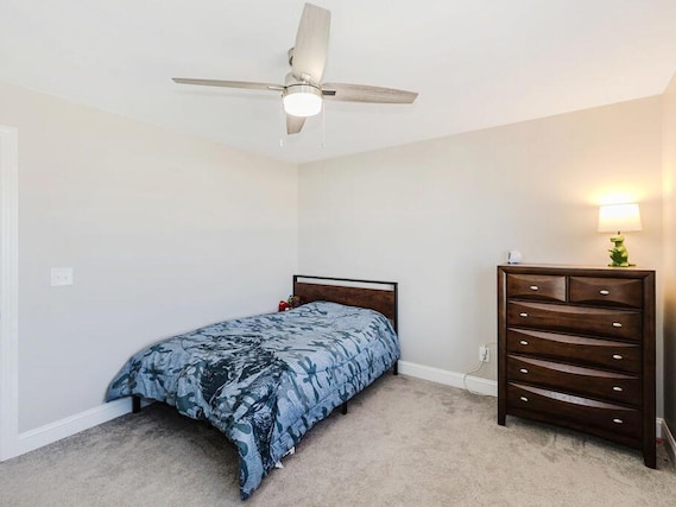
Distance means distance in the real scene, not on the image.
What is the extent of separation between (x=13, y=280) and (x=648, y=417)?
13.5 ft

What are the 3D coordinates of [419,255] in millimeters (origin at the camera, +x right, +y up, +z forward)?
(842, -25, 3666)

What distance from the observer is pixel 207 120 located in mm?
2936

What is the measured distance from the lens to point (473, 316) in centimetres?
336

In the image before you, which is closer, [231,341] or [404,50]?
[404,50]

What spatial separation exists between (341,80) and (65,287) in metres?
2.42

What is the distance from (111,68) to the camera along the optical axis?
6.82 feet

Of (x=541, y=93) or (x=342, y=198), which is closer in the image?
(x=541, y=93)

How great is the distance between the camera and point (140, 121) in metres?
2.91

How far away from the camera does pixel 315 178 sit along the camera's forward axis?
444 centimetres

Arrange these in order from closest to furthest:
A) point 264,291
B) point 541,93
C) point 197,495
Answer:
point 197,495 → point 541,93 → point 264,291

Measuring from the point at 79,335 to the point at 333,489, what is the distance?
2.11 metres

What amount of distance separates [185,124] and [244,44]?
1434mm

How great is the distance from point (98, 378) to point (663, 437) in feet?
13.5

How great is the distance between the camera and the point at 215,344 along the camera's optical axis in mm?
2681

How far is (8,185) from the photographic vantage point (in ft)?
7.30

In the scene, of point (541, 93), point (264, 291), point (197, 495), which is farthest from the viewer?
point (264, 291)

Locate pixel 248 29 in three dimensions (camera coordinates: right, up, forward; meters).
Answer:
(-0.44, 1.10, 1.72)

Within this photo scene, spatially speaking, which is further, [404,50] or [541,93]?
[541,93]

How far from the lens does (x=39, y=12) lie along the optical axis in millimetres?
1584

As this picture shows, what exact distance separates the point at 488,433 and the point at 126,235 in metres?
3.20

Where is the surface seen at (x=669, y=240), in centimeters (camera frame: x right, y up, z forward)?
(224, 9, 246)

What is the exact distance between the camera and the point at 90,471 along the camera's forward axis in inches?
82.8
